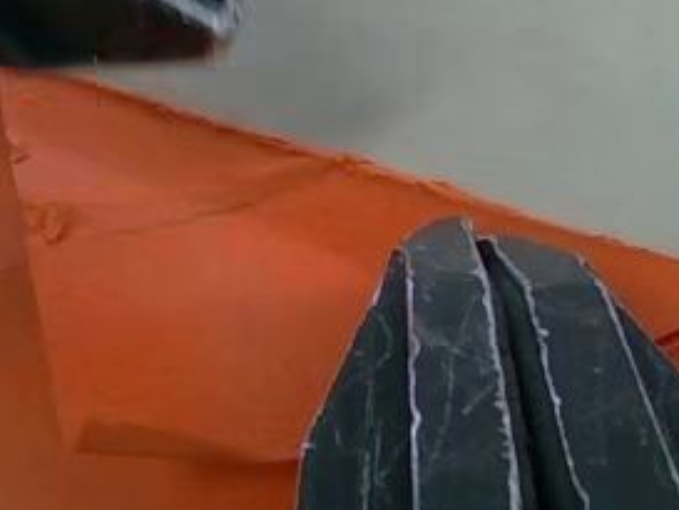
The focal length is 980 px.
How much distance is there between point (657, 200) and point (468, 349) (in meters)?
0.054

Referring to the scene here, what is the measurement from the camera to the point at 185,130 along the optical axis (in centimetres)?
12.1

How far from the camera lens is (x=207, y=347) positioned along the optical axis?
104 mm

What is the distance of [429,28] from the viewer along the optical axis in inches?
5.20

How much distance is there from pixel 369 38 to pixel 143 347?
0.054 m

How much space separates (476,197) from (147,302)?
41 mm

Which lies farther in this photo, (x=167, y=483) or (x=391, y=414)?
(x=167, y=483)

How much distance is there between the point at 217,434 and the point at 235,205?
0.090ft

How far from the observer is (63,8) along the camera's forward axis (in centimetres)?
9.6

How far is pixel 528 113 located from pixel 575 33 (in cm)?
1.5

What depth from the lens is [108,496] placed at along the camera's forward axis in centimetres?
10.0

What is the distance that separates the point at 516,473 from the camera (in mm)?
62

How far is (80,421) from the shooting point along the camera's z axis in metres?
0.103

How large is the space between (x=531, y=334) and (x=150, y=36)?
51 mm

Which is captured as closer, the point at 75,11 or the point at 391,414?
the point at 391,414

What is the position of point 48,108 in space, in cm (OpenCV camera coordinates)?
(-3.6, -1.8, 12.3)

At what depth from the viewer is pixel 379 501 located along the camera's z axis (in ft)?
0.208

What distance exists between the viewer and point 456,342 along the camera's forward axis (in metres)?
0.071

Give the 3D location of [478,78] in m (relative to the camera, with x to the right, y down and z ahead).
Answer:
(0.019, -0.024, 0.127)

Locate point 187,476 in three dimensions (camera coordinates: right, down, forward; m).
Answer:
(-0.015, 0.021, 0.099)

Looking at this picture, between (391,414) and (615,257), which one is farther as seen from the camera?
(615,257)
